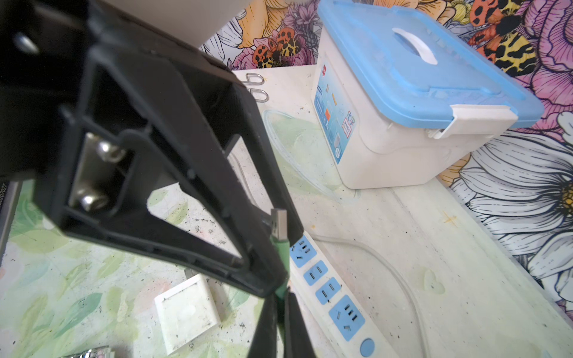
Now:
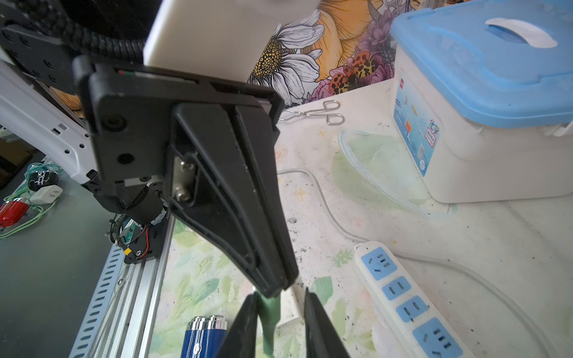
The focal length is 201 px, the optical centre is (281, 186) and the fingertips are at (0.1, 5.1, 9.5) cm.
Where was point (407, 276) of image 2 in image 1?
[325, 259]
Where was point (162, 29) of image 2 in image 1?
out of view
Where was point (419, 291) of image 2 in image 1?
[334, 272]
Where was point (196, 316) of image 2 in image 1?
[62, 355]
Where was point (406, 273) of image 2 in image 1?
[323, 257]
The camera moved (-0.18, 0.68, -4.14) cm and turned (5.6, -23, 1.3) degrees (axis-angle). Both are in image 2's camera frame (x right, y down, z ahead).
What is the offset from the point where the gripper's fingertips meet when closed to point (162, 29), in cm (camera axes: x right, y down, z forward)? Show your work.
Match in image 1: out of view, so can't triangulate
Depth by eye ≈ 8.4 cm
Right of the camera ≈ -5.0 cm
Down from the camera ≈ -6.2 cm
From the fingertips = (right, down, depth) − fingertips = (-5.0, -6.2, 8.4) − (0.1, 5.1, 9.5) = (-5.1, -11.3, -1.1) cm
If I closed now, would that point be between the fingertips? no
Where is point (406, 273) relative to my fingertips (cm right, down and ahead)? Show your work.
Match in image 1: (323, 257)
Lens distortion: small
Without the rotation = (323, 257) rotated by (-5.6, 23, -1.3) degrees = (428, 295)
Shift in x = 428 − 406 = 22 px
Pixels from centre = 428 − 281 = 147 px
Depth = (focal length × move right − pixels from centre × move ahead) / shift = (201 × (-0.18) − 147 × (-4.14)) / 22 = (-36.18 − (-608.58)) / 22 = 572.4 / 22 = 26.0 cm
Right of the camera ≈ 16.2 cm
Down from the camera ≈ 10.5 cm
From the fingertips = (right, down, depth) − fingertips = (16.2, 10.5, 26.0) − (0.1, 5.1, 9.5) = (16.1, 5.4, 16.5) cm
If I closed now, would that point be between the fingertips? no
